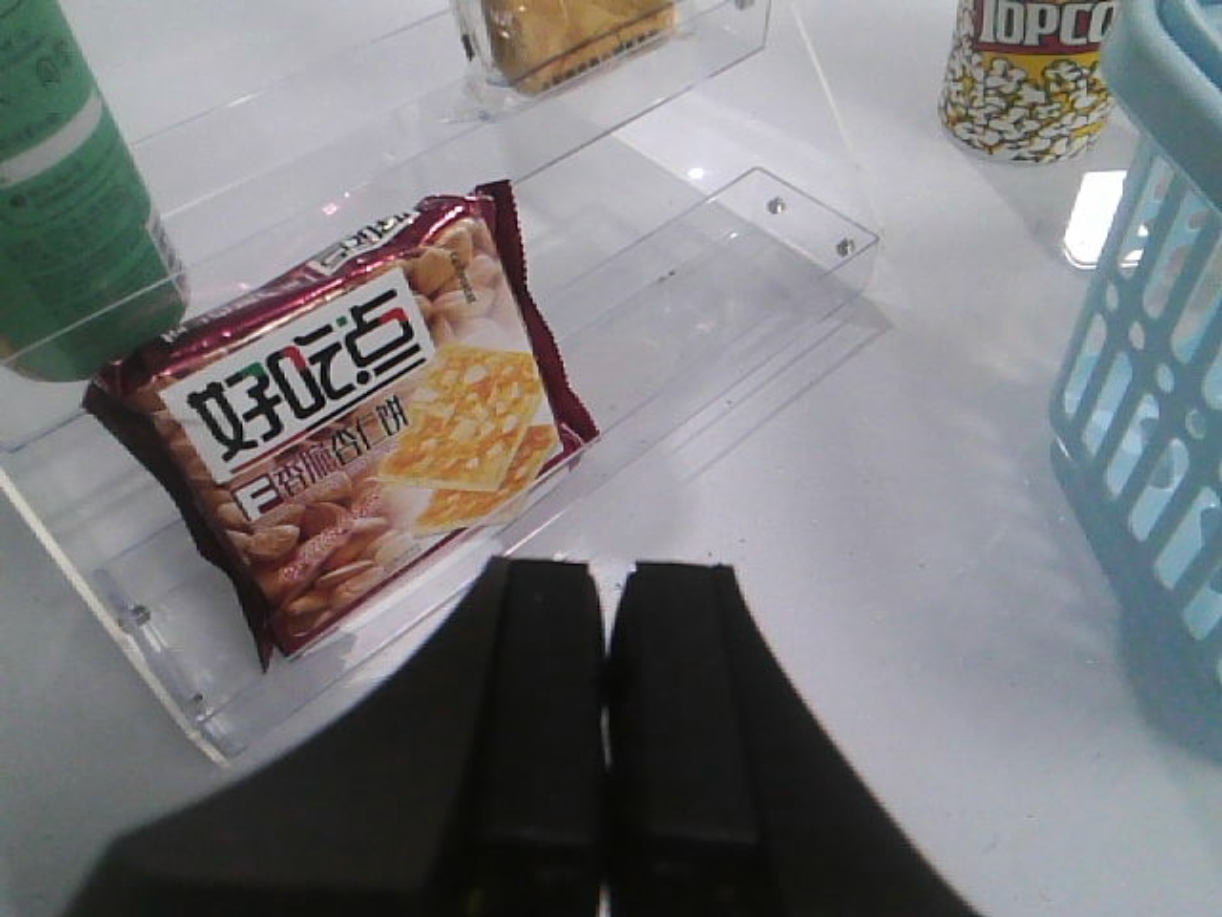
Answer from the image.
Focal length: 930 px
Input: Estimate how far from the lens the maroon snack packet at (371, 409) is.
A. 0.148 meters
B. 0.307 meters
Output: B
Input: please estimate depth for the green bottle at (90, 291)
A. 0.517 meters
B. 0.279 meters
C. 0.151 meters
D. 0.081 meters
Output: B
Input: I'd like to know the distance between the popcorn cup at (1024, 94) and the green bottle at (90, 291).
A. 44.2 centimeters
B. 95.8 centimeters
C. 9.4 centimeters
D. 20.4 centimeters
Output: A
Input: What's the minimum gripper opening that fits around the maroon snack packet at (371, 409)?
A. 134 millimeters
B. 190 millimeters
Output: A
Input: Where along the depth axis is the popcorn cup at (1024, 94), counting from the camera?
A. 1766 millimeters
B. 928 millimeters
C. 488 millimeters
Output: C
